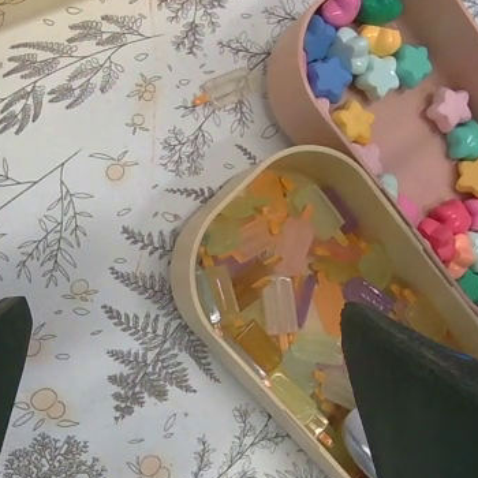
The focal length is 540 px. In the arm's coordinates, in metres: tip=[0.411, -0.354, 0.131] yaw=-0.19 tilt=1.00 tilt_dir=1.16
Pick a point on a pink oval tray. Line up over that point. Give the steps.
Pink oval tray: at (288, 67)
Spot straight below the gripper: (113, 305)
Gap right in the picture ≈ 0.069 m
Gap up in the picture ≈ 0.107 m
Picture right, in the arm's axes = (cos(yaw), sin(yaw)) = (cos(-0.19), sin(-0.19)) = (0.982, -0.189)
Picture up, in the arm's axes = (-sin(yaw), cos(yaw)) = (0.189, 0.982)
Move = gap right * picture right + gap up * picture up = 0.069 * (0.982, -0.189) + 0.107 * (0.189, 0.982) = (0.088, 0.092) m
Goal = tip + move = (0.411, -0.354) + (0.088, 0.092) = (0.499, -0.262) m
Distance to move = sqrt(0.088^2 + 0.092^2) = 0.127 m
Lined up to begin with (within 0.02 m)? 0.127 >= 0.02, so no
